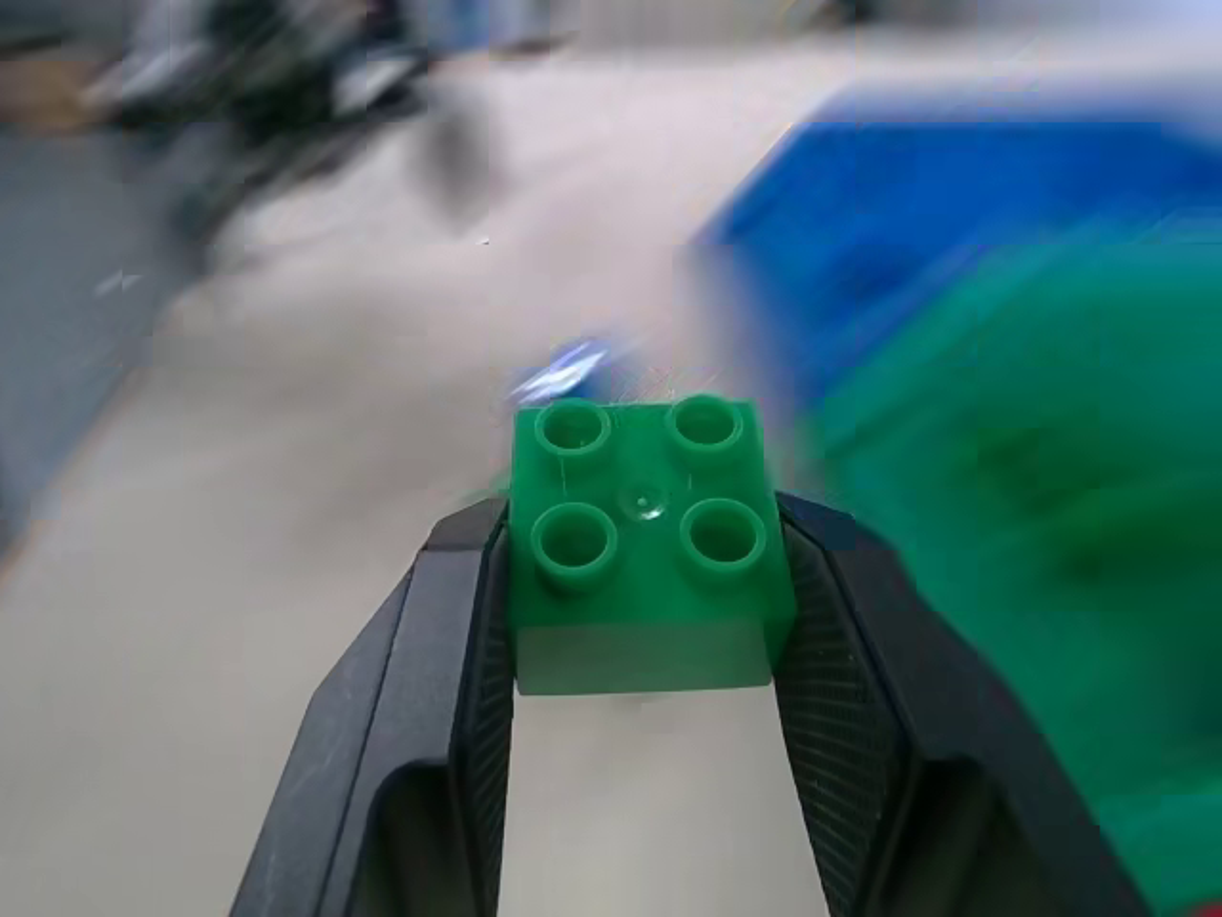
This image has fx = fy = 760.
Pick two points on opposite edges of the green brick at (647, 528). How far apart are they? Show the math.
Actual size ≈ 3.4 cm
Opposite edges: (644, 405), (653, 690)
Size in the image = sqrt((653 - 644)^2 + (690 - 405)^2) = 285 px
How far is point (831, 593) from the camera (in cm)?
7.0
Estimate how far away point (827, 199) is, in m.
0.285
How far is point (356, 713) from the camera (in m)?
0.061
